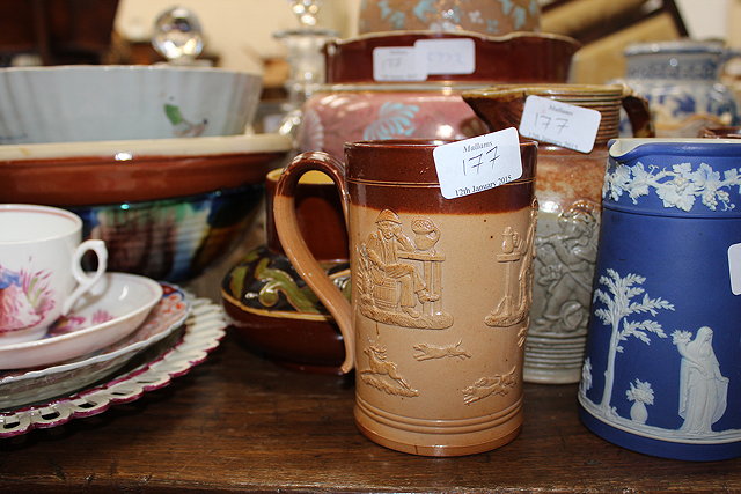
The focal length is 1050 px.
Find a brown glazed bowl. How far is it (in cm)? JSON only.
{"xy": [486, 52], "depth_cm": 63.3}
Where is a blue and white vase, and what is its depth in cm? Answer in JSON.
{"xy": [682, 86], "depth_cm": 94.5}
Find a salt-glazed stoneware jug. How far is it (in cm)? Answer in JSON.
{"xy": [425, 295], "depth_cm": 50.4}
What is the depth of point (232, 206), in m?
0.689
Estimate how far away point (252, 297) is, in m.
0.605
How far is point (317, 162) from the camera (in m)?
0.532
